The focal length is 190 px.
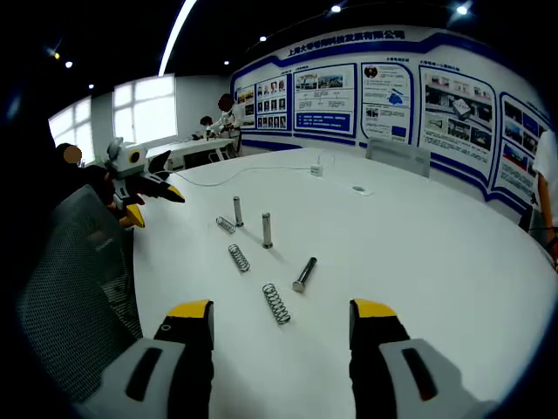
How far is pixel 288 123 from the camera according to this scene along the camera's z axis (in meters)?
3.010

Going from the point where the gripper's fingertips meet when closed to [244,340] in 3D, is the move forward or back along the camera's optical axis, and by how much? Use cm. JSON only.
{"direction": "forward", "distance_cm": 3.1}

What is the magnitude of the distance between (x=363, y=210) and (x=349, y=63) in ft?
7.977

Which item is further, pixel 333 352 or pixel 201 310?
pixel 333 352

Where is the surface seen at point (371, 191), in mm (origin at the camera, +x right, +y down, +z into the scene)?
(278, -74, 524)

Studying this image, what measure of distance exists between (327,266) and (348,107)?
244.8 centimetres

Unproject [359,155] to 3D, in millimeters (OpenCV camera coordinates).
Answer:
(1024, -792, 2210)

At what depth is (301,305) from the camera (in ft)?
0.648

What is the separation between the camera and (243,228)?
345 mm

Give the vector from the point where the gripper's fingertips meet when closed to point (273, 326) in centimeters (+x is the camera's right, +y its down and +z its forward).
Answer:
(-1.4, 5.8, 4.7)

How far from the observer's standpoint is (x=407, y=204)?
1.461ft

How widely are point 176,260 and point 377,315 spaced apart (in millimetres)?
287

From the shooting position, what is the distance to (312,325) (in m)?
0.173

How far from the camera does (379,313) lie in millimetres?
80

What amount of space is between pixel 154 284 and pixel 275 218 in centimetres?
25.9

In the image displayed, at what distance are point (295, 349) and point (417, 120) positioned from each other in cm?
223.9

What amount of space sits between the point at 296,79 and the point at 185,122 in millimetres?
2862

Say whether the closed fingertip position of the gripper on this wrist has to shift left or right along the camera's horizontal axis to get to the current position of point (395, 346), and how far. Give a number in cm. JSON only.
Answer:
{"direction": "right", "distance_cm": 4.2}

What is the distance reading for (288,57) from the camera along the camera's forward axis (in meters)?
2.373

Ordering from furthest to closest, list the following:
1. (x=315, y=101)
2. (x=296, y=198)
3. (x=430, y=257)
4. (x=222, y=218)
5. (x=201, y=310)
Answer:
(x=315, y=101) → (x=296, y=198) → (x=222, y=218) → (x=430, y=257) → (x=201, y=310)

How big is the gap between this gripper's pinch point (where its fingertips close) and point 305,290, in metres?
0.101

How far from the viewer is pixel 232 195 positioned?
1.594 feet

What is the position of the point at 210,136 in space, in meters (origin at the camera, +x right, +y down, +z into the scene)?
(-1.208, -1.320, 2.723)

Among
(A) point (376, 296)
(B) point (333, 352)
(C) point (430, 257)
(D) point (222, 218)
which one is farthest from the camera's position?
(D) point (222, 218)

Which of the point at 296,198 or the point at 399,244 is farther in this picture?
the point at 296,198

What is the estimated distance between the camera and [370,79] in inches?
62.63

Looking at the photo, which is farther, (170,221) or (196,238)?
(170,221)
